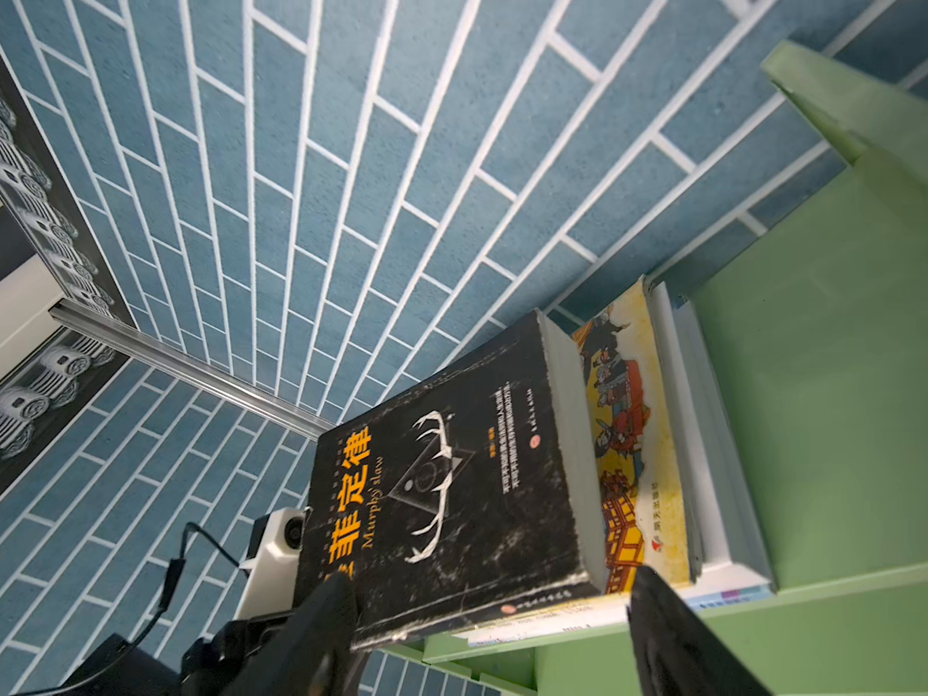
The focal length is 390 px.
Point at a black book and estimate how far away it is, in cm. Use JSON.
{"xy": [457, 513], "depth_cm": 21.6}
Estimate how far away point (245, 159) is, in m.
0.335
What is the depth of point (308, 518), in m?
0.293
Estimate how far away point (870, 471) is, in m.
0.155
